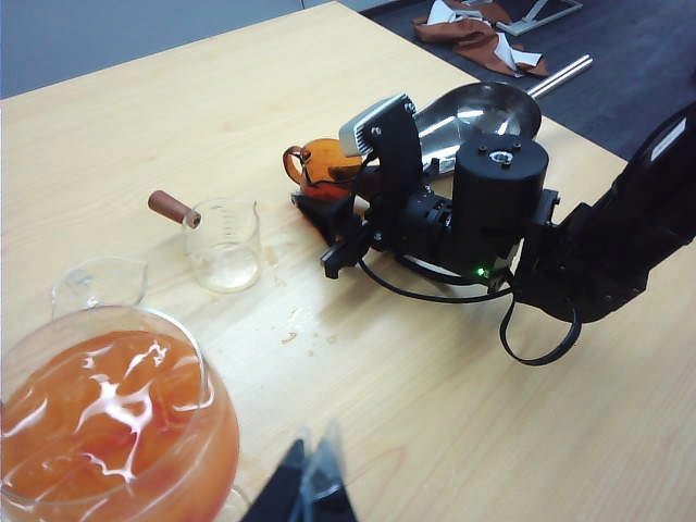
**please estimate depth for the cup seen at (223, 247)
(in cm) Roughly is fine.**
Around 45cm.

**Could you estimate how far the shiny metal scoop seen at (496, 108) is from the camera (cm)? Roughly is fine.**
Around 58cm.

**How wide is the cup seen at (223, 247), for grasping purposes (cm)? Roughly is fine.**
Around 6cm.

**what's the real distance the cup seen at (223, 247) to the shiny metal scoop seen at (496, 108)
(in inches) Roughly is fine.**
Around 14in.

